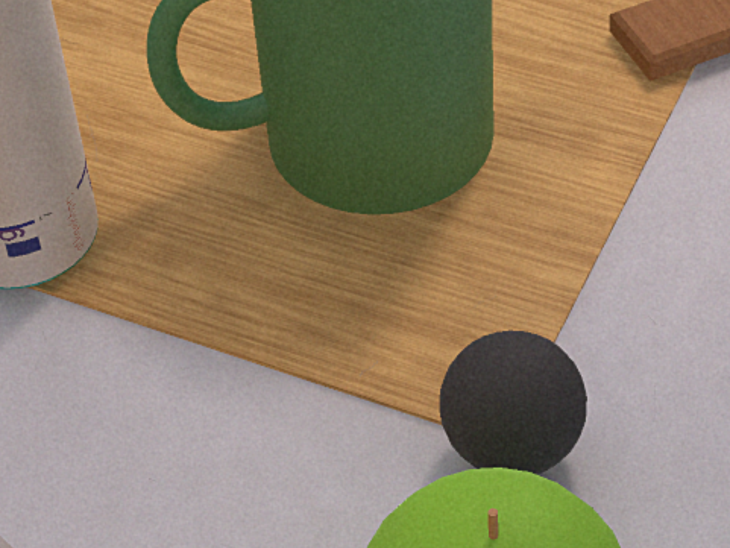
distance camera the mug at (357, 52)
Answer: 63.6 centimeters.
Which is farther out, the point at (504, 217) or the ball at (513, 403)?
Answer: The point at (504, 217).
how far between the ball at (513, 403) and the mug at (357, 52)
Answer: 12.5 centimeters.
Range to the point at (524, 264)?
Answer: 67.2 centimeters.
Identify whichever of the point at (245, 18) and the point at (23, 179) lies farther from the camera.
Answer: The point at (245, 18).
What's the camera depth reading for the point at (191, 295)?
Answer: 67.2 centimeters.
